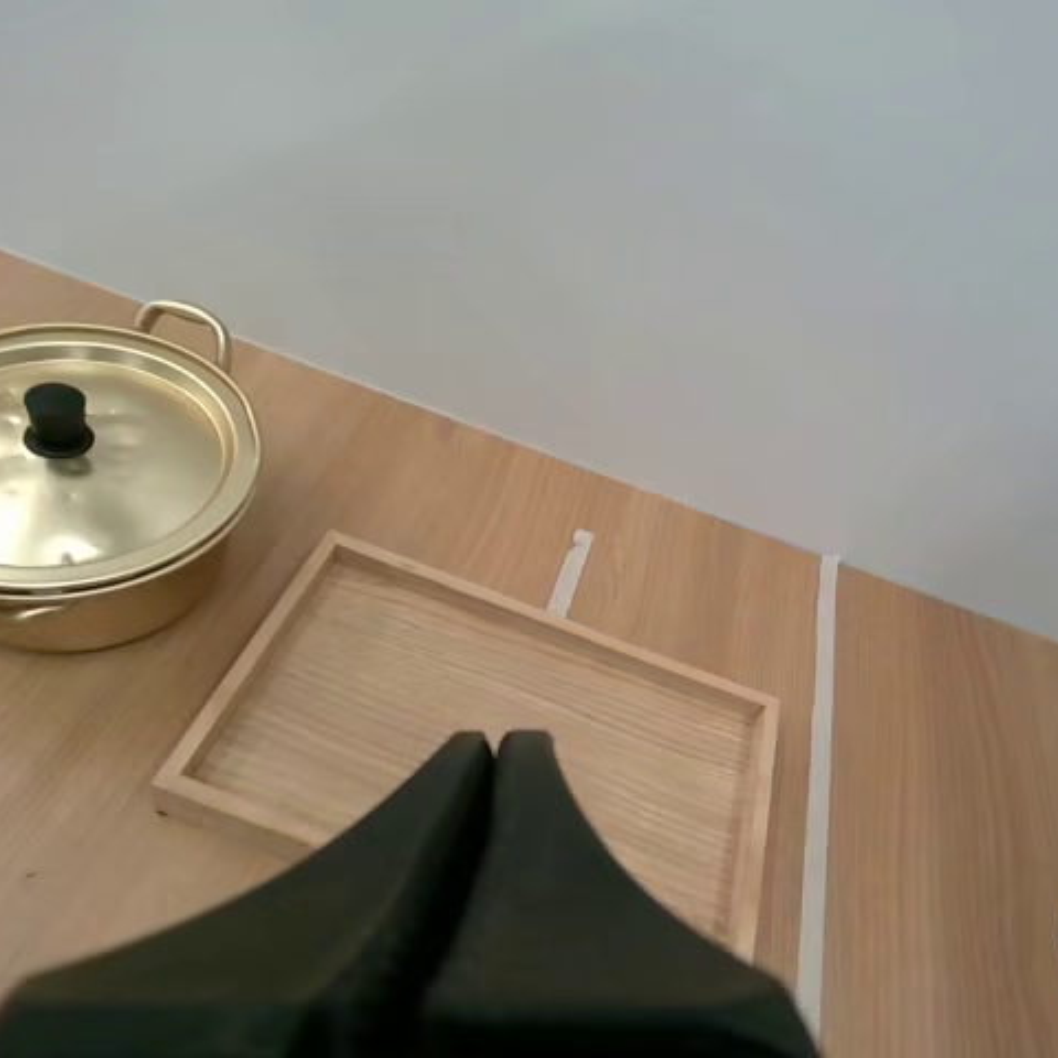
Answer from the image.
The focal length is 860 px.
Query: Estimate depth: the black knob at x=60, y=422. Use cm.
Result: around 36.7cm
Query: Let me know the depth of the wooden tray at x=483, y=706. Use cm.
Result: around 43.2cm
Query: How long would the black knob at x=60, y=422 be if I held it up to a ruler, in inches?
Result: around 1.3in
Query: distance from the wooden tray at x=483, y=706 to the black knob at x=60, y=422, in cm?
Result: around 23.0cm
